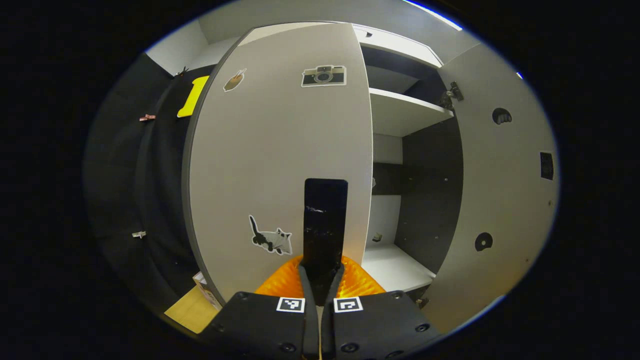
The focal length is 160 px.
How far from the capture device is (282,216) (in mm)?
159

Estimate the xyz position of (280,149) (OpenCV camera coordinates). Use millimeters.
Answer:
(-40, -38, 160)

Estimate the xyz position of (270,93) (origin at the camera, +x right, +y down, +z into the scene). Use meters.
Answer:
(-0.058, -0.121, 0.159)

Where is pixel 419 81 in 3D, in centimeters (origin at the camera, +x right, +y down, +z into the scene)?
(28.9, -32.8, 30.2)

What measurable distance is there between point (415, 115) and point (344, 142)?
269 mm

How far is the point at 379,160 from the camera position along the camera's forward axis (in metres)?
0.500

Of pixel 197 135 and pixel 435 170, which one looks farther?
pixel 435 170

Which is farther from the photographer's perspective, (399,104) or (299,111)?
(399,104)

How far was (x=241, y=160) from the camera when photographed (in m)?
0.161

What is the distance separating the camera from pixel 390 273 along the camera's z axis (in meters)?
0.333

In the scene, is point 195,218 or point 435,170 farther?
point 435,170

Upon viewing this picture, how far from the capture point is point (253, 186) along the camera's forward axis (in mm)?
161

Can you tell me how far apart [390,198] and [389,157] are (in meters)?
0.160

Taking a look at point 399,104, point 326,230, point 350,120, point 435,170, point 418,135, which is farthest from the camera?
point 418,135

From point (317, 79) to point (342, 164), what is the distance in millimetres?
125

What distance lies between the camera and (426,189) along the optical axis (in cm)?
36.0

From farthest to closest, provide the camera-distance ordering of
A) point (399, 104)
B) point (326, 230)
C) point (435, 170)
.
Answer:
1. point (435, 170)
2. point (399, 104)
3. point (326, 230)

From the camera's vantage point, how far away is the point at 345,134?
0.504ft

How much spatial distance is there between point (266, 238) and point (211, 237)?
0.083m

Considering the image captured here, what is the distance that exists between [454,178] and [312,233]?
0.329 m

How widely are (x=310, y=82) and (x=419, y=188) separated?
0.411m

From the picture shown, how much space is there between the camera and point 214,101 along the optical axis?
15.7 cm

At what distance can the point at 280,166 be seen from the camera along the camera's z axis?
160 mm
